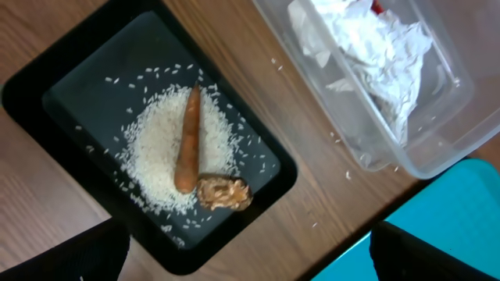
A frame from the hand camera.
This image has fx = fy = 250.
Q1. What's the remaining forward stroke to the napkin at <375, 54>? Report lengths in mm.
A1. About 218 millimeters, forward only.

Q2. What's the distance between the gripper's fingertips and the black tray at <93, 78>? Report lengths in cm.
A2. Distance is 28.1 centimeters.

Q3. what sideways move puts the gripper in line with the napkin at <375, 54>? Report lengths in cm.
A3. 13.6 centimeters to the right or so.

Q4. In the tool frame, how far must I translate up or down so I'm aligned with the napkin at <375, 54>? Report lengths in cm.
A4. Shift 3.7 centimeters up.

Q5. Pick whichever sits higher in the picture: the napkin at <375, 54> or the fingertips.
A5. In the picture, the napkin at <375, 54> appears higher than the fingertips.

